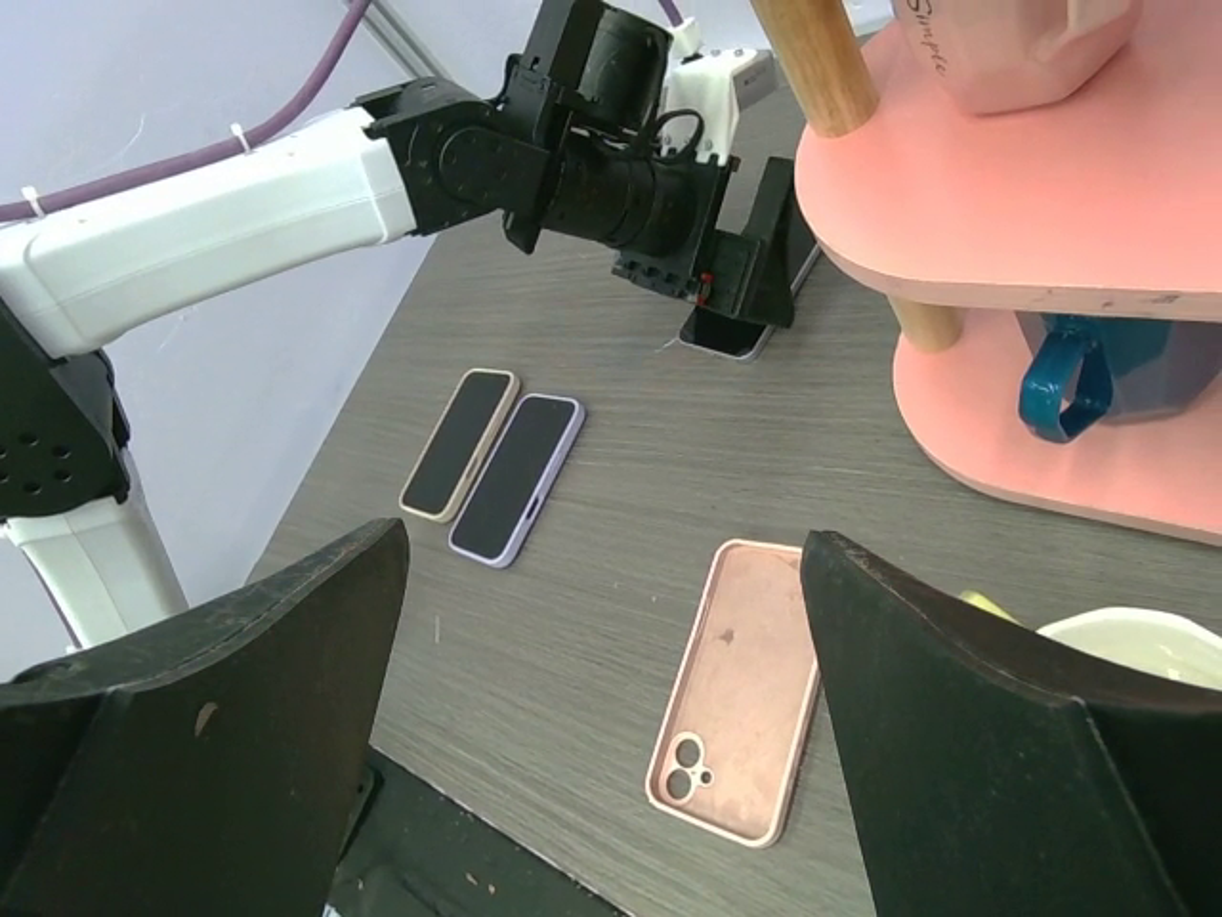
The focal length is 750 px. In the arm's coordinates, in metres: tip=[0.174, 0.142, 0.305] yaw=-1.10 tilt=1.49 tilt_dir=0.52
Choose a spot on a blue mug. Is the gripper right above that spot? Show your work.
Blue mug: at (1117, 371)
Spot straight below the gripper: (952, 791)
Error right in the image ≈ 0.121 m
Error up in the image ≈ 0.135 m
Image right, in the arm's axes = (cos(yaw), sin(yaw)) = (cos(-1.10), sin(-1.10)) = (0.454, -0.891)
Image up, in the arm's axes = (-sin(yaw), cos(yaw)) = (0.891, 0.454)
Move = error right × image right + error up × image up = 0.121 × (0.454, -0.891) + 0.135 × (0.891, 0.454) = (0.175, -0.047) m
Goal = tip + move = (0.174, 0.142) + (0.175, -0.047) = (0.349, 0.095) m
Distance to move = √(0.175² + (-0.047)²) = 0.181 m
Lined up (within 0.02 m)? 0.181 ≥ 0.02, so no
